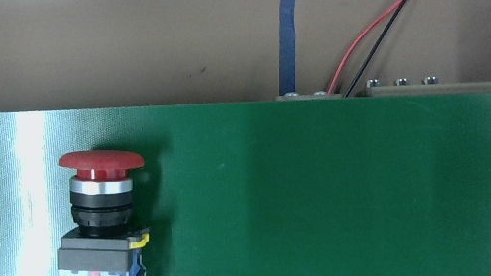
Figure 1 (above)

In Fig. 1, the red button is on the left.
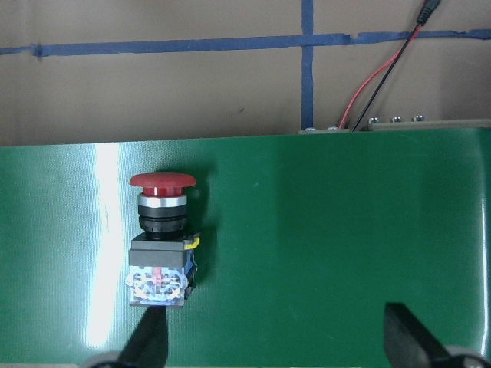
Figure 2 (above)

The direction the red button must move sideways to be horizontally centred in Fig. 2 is right.
